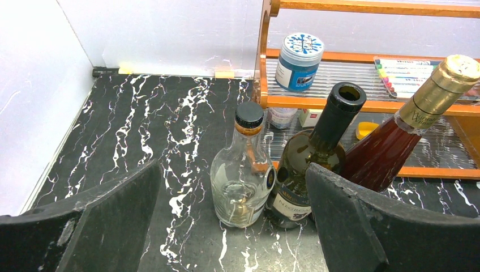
The gold foil cap seen at (455,75) won't move. To reach it, does the dark bottle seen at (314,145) go up or down in the image?
=> up
Benchmarked against the gold foil cap seen at (455,75), is the blue-lidded jar farther or closer from the viewer's standpoint?
=> farther
Can you say whether moving the gripper left would take it away from the dark bottle?
=> yes
